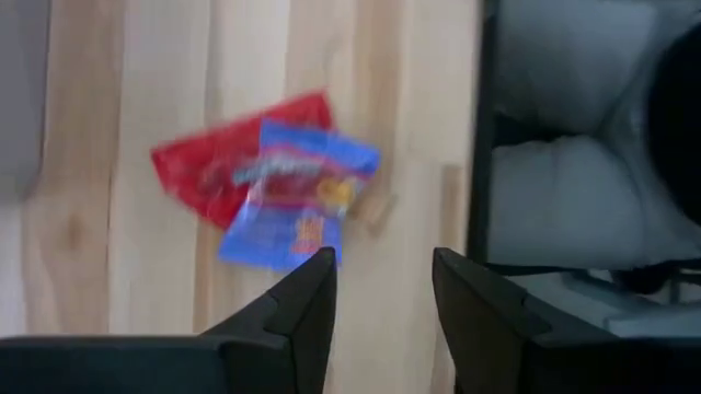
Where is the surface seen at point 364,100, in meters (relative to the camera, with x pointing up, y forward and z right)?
(0.069, 0.244, 0.007)

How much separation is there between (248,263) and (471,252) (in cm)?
16.6

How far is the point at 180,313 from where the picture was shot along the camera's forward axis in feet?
0.70

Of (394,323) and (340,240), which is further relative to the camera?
(394,323)

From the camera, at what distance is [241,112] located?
0.22 meters

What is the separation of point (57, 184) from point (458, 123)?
0.26 meters

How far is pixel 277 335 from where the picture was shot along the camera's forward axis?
58 mm

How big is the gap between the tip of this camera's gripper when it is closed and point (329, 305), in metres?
0.03

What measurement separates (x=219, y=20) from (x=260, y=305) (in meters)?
0.20

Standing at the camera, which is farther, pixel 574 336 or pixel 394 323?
pixel 394 323

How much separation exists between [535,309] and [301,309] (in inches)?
1.76

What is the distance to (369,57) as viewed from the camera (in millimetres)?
244

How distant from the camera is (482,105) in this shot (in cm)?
27.0

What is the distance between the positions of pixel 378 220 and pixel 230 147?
0.11 metres

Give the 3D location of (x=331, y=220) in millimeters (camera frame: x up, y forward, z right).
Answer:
(-13, 228, -14)

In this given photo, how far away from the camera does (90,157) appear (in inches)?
7.69

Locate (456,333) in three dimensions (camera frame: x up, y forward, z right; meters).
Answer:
(-0.033, 0.088, 0.026)

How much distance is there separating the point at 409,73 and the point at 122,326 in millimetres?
243

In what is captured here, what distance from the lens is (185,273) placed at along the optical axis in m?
0.21

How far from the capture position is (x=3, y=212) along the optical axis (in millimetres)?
184

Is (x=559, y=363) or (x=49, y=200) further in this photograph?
(x=49, y=200)

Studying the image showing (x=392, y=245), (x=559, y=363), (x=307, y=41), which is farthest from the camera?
(x=392, y=245)

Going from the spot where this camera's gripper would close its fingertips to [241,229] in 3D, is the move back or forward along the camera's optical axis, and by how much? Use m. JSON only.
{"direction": "forward", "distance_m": 0.101}

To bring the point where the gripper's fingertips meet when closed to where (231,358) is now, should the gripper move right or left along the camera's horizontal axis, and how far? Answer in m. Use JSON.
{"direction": "left", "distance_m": 0.023}

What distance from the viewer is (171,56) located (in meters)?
0.21

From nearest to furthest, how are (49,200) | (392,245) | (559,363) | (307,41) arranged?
(559,363)
(49,200)
(307,41)
(392,245)

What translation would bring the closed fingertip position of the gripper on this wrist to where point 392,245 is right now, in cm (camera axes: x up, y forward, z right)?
(-1.3, 14.5, 1.8)
